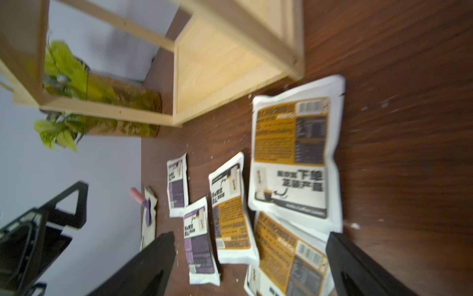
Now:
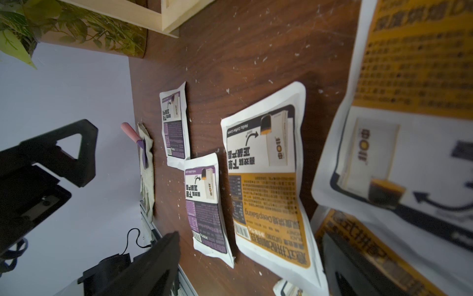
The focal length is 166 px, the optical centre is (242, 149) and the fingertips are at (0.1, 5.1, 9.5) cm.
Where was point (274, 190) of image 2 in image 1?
[233, 207]
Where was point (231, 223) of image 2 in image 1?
[215, 243]
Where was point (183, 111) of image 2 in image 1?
[184, 172]
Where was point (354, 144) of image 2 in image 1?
[256, 177]
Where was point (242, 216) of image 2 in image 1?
[219, 232]
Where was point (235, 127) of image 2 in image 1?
[216, 178]
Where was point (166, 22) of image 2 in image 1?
[175, 121]
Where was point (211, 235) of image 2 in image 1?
[202, 261]
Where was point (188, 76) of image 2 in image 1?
[188, 150]
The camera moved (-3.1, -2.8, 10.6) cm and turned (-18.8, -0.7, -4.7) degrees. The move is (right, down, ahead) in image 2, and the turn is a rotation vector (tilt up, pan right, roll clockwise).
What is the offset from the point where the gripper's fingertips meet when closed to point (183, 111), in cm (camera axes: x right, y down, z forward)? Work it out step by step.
Same point in image 1: (184, 172)
Lens distortion: small
Corrected for the turn = (184, 172) rotated by (18.8, 0.7, 4.7) degrees = (186, 112)
Parallax in x = 186 - 183 = 3 px, too small to triangulate
Estimated depth ≈ 24.3 cm
Right of the camera ≈ -8.7 cm
Down from the camera ≈ -5.2 cm
From the fingertips = (right, down, depth) - fingertips = (-8.7, -5.2, 24.3) - (0.1, 5.1, 9.5) = (-8.8, -10.3, 14.8) cm
Between the fingers? no
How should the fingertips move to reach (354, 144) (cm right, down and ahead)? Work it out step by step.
Same point in image 1: (256, 177)
Lens distortion: small
Corrected for the turn = (256, 177) rotated by (18.8, 0.7, 4.7) degrees = (258, 123)
Parallax in x = 258 - 354 = -96 px
Pixels from centre = 258 - 242 = 16 px
Depth = (focal length * move right - pixels from centre * move ahead) / parallax = (166 * (-3.1) - 16 * 10.6) / (-96) = (-514.6 - 169.6) / (-96) = -684.2 / (-96) = 7.1 cm
Right of the camera = (x - centre x) * depth / focal length = (354 - 242) * 7.1 / 166 = 4.8 cm
Down from the camera = (y - centre y) * depth / focal length = (144 - 149) * 7.1 / 166 = -0.2 cm
From the fingertips = (right, down, depth) - fingertips = (4.8, -0.2, 7.1) - (0.1, 5.1, 9.5) = (4.7, -5.3, -2.4) cm
Between the fingers? no
